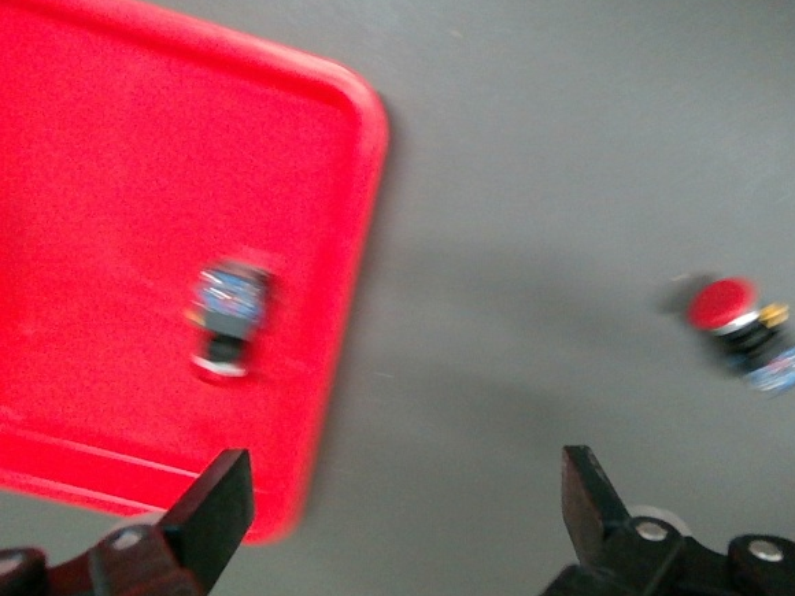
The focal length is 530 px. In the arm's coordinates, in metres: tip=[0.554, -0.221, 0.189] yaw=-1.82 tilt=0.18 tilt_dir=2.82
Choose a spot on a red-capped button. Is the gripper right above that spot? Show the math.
Red-capped button: at (747, 332)
Spot straight below the gripper: (430, 297)
Offset right in the image ≈ 0.196 m
Offset up in the image ≈ -0.016 m
Image right, in the arm's axes = (cos(yaw), sin(yaw)) = (cos(-1.82), sin(-1.82)) = (-0.247, -0.969)
Image up, in the arm's axes = (-sin(yaw), cos(yaw)) = (0.969, -0.247)
Move = offset right * image right + offset up * image up = 0.196 * (-0.247, -0.969) + (-0.016) * (0.969, -0.247) = (-0.064, -0.186) m
New position = tip + move = (0.554, -0.221) + (-0.064, -0.186) = (0.490, -0.407) m
Length of the move = sqrt((-0.064)^2 + (-0.186)^2) = 0.197 m
Lined up (within 0.02 m)? 0.197 >= 0.02, so no
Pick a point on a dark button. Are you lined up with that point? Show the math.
Dark button: at (230, 314)
Spot straight below the gripper: (430, 297)
Offset right in the image ≈ -0.121 m
Offset up in the image ≈ 0.001 m
Image right, in the arm's axes = (cos(yaw), sin(yaw)) = (cos(-1.82), sin(-1.82)) = (-0.247, -0.969)
Image up, in the arm's axes = (-sin(yaw), cos(yaw)) = (0.969, -0.247)
Move = offset right * image right + offset up * image up = -0.121 * (-0.247, -0.969) + 0.001 * (0.969, -0.247) = (0.031, 0.117) m
New position = tip + move = (0.554, -0.221) + (0.031, 0.117) = (0.585, -0.104) m
Length of the move = sqrt(0.031^2 + 0.117^2) = 0.121 m
Lined up (within 0.02 m)? 0.121 >= 0.02, so no
